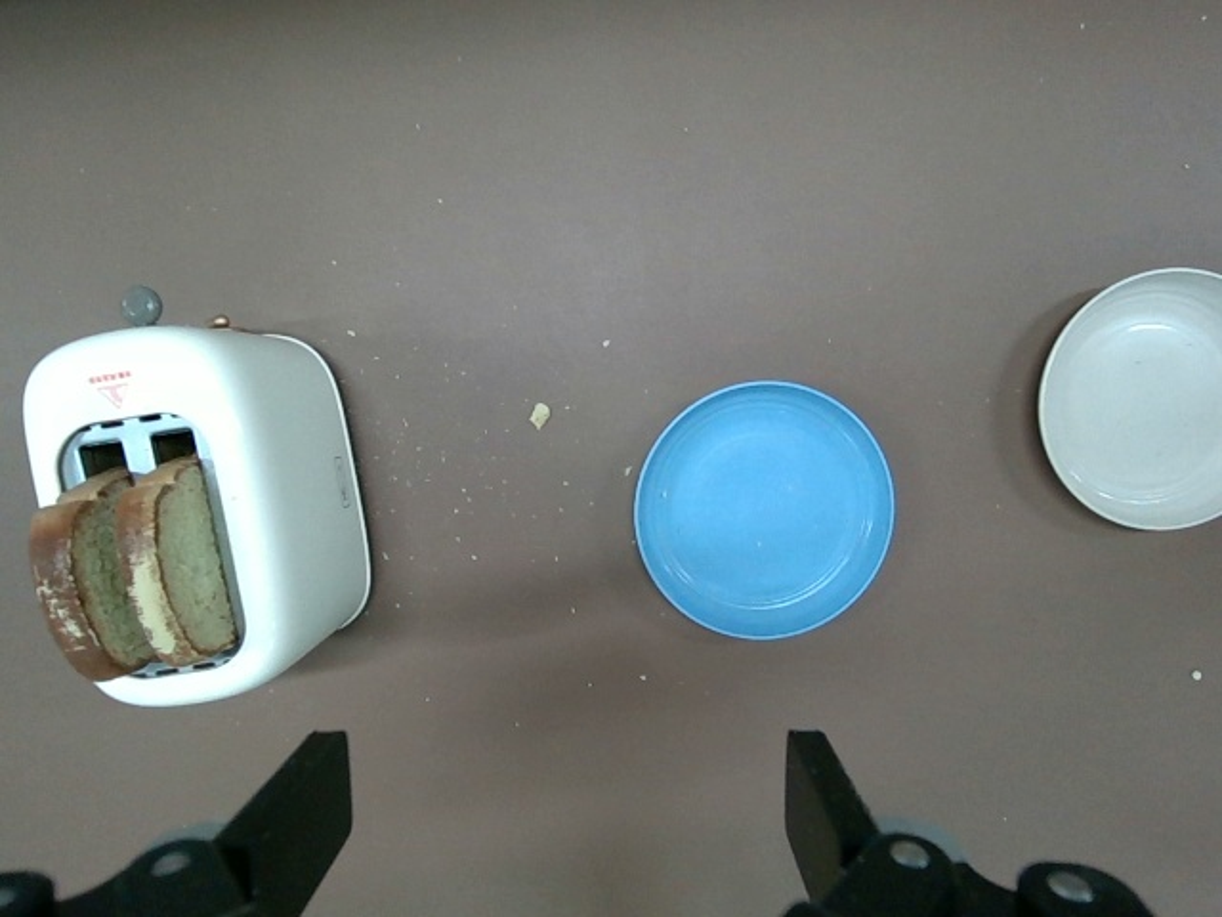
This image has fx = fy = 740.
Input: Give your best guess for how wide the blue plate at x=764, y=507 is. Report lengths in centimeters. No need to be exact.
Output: 20 cm or so.
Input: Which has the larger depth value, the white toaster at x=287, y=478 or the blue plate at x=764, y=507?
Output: It's the blue plate.
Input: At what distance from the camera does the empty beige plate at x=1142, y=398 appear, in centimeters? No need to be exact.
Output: I'd say 57 cm.
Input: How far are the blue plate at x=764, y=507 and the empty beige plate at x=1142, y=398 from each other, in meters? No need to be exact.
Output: It comes to 0.31 m.
